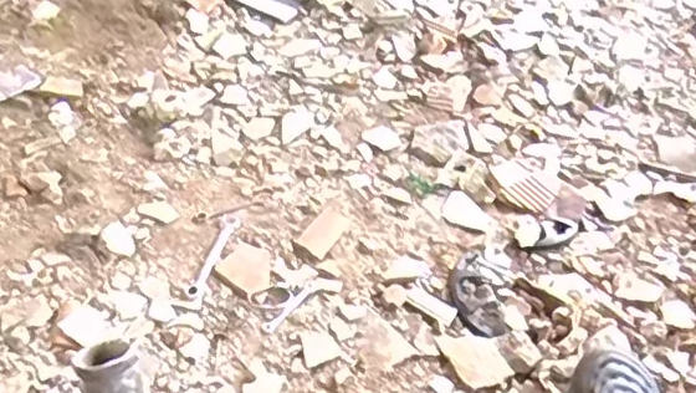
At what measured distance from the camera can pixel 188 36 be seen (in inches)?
57.40

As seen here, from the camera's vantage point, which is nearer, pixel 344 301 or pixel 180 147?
pixel 344 301

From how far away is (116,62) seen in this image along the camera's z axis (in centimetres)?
140.9

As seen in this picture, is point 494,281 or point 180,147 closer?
point 494,281

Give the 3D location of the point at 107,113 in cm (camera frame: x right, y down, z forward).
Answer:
(-41.4, -14.2, 127.9)

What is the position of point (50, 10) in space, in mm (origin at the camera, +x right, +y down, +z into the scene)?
(-600, -375, 1499)

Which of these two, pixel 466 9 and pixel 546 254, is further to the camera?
pixel 466 9

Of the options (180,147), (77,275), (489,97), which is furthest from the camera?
(489,97)

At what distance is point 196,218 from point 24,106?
409 mm

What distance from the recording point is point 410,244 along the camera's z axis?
3.700 feet

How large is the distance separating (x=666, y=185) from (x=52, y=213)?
0.998 m

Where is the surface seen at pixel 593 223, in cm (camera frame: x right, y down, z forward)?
(39.4, 4.3, 119.5)

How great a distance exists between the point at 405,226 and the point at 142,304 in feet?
1.345

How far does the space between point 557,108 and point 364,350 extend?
2.202 feet

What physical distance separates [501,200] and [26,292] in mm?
717

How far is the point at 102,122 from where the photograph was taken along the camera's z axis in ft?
4.150

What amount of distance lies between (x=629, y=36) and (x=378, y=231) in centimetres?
78.0

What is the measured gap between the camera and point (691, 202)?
123.8cm

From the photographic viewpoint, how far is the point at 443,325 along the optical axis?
1.020m

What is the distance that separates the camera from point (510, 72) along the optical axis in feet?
4.744

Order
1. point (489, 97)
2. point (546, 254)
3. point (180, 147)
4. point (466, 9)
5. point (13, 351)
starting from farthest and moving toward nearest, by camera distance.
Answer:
1. point (466, 9)
2. point (489, 97)
3. point (180, 147)
4. point (546, 254)
5. point (13, 351)

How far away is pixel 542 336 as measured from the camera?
101.2 cm

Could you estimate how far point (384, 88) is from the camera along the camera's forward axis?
1.401 meters
